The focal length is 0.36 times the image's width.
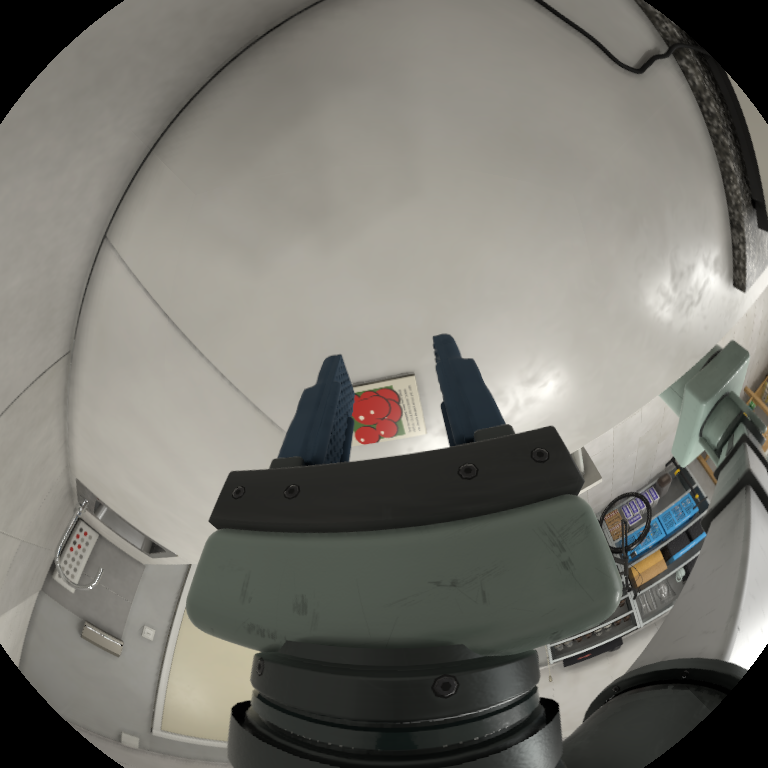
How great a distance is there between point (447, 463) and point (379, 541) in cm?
2.4

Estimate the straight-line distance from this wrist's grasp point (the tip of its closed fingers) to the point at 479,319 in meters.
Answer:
0.108

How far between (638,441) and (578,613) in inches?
109.81

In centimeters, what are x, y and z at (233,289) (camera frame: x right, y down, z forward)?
(-12.6, -7.9, 20.2)

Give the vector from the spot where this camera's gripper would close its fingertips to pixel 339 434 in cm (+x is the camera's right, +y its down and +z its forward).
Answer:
(-2.3, 3.2, -3.4)

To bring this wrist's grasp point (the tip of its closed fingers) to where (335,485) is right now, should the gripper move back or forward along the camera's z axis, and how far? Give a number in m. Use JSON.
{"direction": "back", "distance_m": 0.089}

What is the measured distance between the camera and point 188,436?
304 mm

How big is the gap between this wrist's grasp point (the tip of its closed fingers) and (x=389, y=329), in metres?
0.079

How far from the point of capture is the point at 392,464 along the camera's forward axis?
0.066 metres

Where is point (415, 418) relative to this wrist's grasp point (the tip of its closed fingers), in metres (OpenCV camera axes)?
(0.027, 0.044, 0.119)

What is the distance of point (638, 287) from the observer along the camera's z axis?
0.612ft

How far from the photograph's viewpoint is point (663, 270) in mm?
171

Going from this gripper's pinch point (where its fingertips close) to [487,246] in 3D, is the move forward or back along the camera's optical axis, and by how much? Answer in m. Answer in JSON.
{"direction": "forward", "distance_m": 0.031}

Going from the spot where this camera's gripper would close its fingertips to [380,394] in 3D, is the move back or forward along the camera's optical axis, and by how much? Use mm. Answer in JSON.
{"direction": "forward", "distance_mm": 103}

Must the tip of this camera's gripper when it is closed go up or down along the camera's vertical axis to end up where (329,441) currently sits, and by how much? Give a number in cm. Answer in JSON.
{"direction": "down", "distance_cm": 3.2}

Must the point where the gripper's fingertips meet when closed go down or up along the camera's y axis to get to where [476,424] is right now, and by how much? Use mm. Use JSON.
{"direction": "down", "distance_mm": 22}

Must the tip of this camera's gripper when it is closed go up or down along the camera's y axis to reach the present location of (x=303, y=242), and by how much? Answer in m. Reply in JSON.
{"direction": "up", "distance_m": 0.096}

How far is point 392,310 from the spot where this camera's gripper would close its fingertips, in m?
0.079

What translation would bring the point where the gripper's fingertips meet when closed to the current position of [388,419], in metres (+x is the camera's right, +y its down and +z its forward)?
(0.000, 0.045, 0.120)

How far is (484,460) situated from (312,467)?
4.4cm
